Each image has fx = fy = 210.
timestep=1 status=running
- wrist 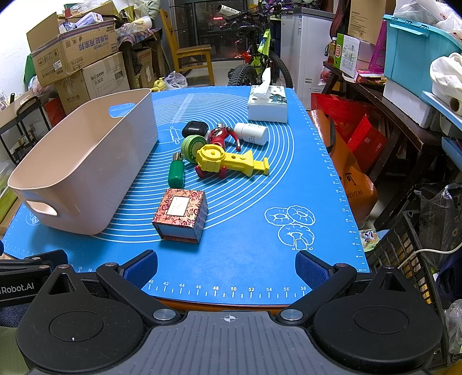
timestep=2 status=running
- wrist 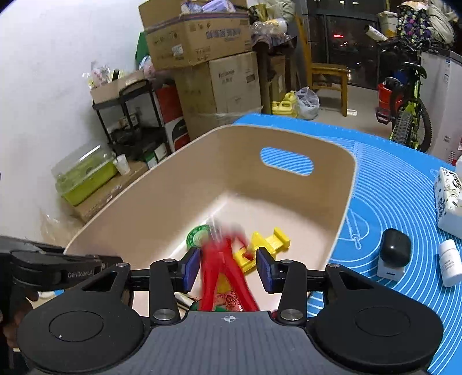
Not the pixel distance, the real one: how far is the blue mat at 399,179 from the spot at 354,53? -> 114 inches
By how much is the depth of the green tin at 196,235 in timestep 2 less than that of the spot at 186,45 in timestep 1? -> 77 inches
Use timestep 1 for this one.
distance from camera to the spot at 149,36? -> 48 inches
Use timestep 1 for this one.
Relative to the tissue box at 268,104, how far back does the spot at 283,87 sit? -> 3 inches
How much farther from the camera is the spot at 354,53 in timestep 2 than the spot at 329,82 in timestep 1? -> 37 inches
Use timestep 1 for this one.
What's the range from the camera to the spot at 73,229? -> 10 inches
